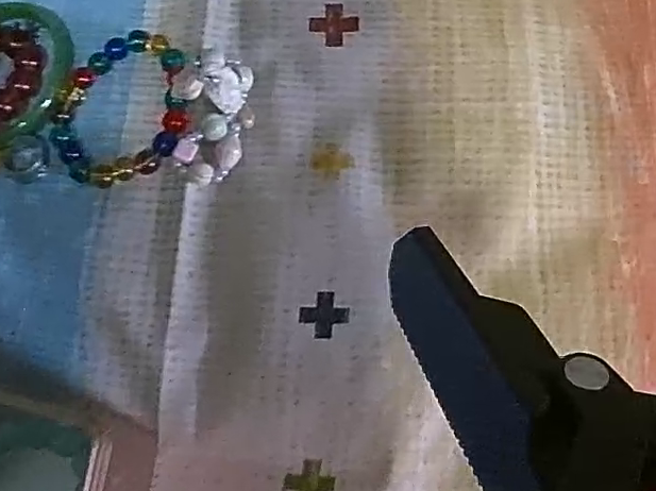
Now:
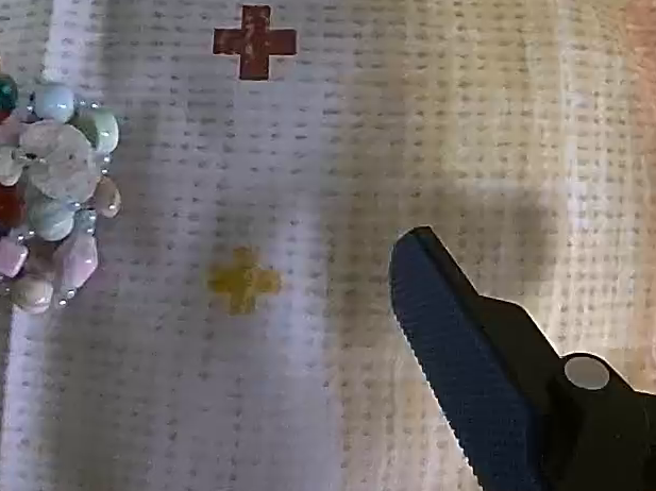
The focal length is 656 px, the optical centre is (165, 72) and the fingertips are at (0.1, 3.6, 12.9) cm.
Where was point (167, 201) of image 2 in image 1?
[283, 118]
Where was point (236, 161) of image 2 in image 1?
[325, 94]
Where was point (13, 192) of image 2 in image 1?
[186, 115]
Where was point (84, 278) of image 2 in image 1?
[233, 163]
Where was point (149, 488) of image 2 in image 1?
[277, 290]
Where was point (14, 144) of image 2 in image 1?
[186, 87]
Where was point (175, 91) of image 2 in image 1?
[287, 55]
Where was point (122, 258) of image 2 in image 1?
[256, 153]
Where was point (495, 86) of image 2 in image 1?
[484, 46]
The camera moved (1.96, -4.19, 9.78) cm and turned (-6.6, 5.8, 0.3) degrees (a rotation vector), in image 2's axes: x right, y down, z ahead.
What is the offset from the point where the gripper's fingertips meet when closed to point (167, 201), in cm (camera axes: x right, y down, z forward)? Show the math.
In image 1: (283, 118)
Lens distortion: small
Without the rotation = (283, 118) rotated by (6.6, -5.8, -0.3) degrees = (215, 42)
Shift in y = 42 - 201 = -159 px
Pixels from centre = 42 - 72 = -30 px
Depth = (focal length * move down - pixels from centre * move ahead) / shift = (656 * (-4.19) - (-30) * 9.78) / (-159) = (-2748.64 - (-293.4)) / (-159) = -2455.24 / (-159) = 15.4 cm
Right of the camera = (x - centre x) * depth / focal length = (167 - 165) * 15.4 / 656 = 0.0 cm
Down from the camera = (y - centre y) * depth / focal length = (201 - 72) * 15.4 / 656 = 3.0 cm
Offset = (right, down, depth) - fingertips = (0.0, 3.0, 15.4) - (0.1, 3.6, 12.9) = (-0.1, -0.6, 2.5) cm
Is that point where the fingertips would close? no
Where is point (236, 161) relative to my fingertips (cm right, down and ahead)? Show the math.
In image 1: (325, 94)
Lens distortion: small
Without the rotation = (325, 94) rotated by (6.6, -5.8, -0.3) degrees = (256, 18)
Shift in y = 18 - 161 = -143 px
Pixels from centre = 18 - 72 = -54 px
Depth = (focal length * move down - pixels from centre * move ahead) / shift = (656 * (-4.19) - (-54) * 9.78) / (-143) = (-2748.64 - (-528.12)) / (-143) = -2220.52 / (-143) = 15.5 cm
Right of the camera = (x - centre x) * depth / focal length = (236 - 165) * 15.5 / 656 = 1.7 cm
Down from the camera = (y - centre y) * depth / focal length = (161 - 72) * 15.5 / 656 = 2.1 cm
Offset = (right, down, depth) - fingertips = (1.7, 2.1, 15.5) - (0.1, 3.6, 12.9) = (1.6, -1.5, 2.6) cm
Is that point where the fingertips would close? no
